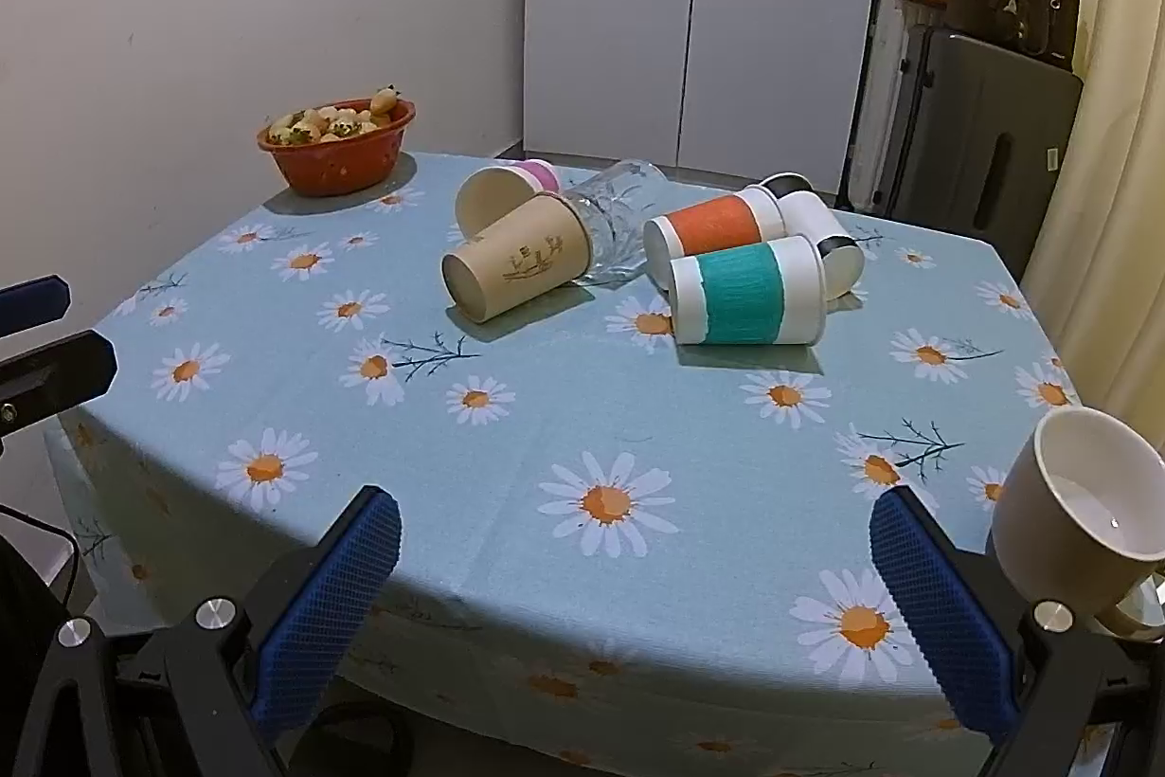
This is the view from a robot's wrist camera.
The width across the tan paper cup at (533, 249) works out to 5.7 cm.
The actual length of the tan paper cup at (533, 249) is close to 10.0 cm.
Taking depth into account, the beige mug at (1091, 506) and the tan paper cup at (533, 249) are 37.7 cm apart.
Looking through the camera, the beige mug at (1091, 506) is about 23.5 cm away.
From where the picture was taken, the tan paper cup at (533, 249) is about 37.5 cm away.
